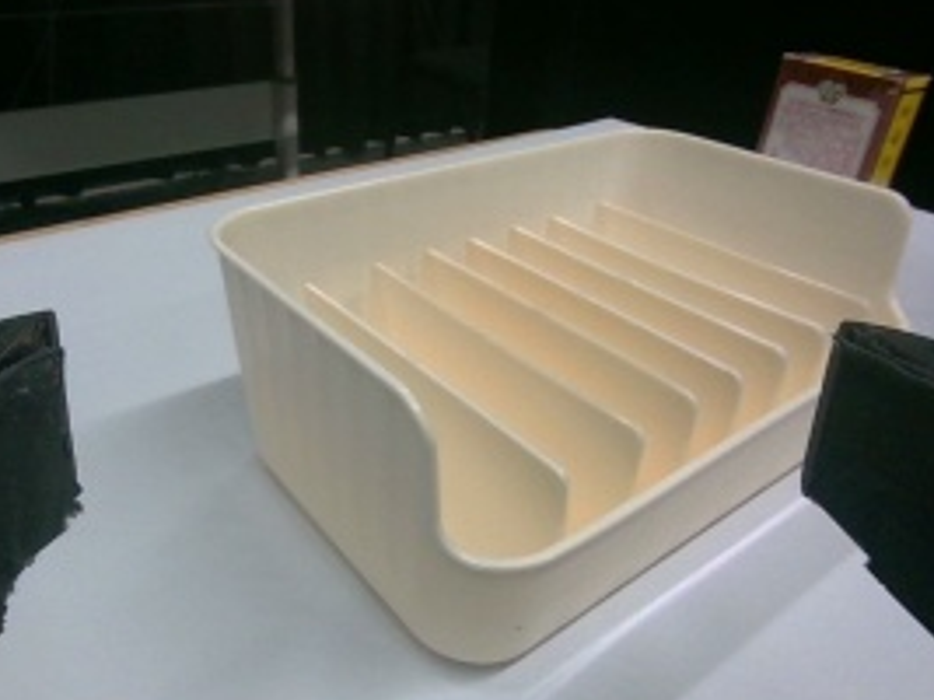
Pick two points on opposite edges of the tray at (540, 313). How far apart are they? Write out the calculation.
Real span ≈ 23.8 cm
Edges: (260, 449), (901, 318)
Span in pixels = √((901 - 260)² + (449 - 318)²) = 654 px
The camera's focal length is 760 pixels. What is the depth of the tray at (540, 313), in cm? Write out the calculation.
Distance from the camera = focal length × real span / span in pixels = 760 × 23.8 / 654 = 27.7 cm
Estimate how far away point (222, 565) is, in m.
0.243
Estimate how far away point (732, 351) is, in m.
0.249
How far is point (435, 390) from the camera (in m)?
0.224
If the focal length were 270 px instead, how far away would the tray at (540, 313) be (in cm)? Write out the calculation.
Distance from the camera = focal length × real span / span in pixels = 270 × 23.8 / 654 = 9.8 cm
